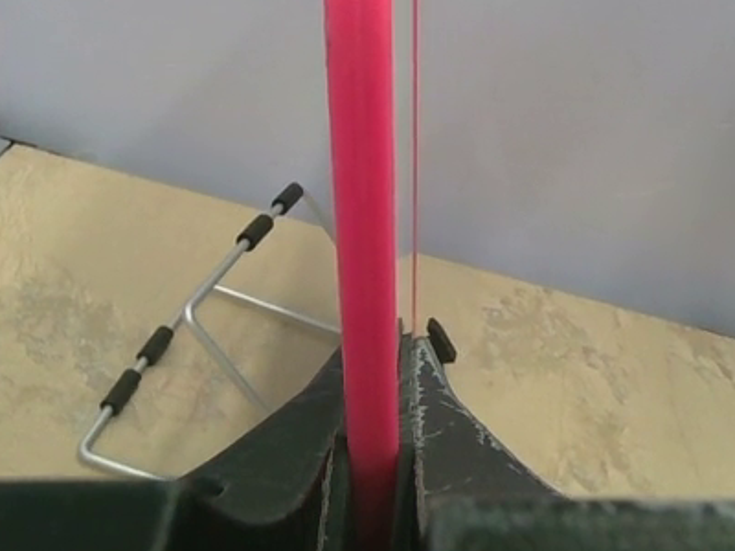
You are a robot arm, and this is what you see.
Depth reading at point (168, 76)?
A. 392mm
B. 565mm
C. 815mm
B.
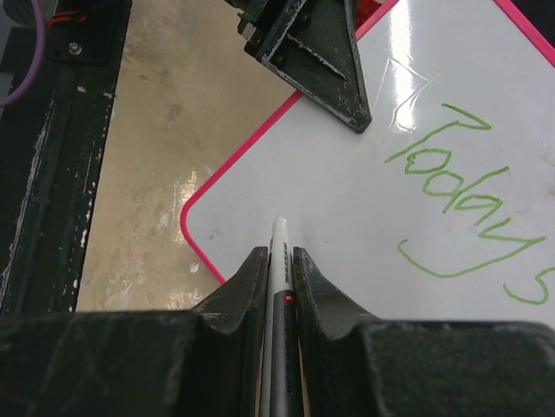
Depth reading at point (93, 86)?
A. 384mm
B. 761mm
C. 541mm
A.
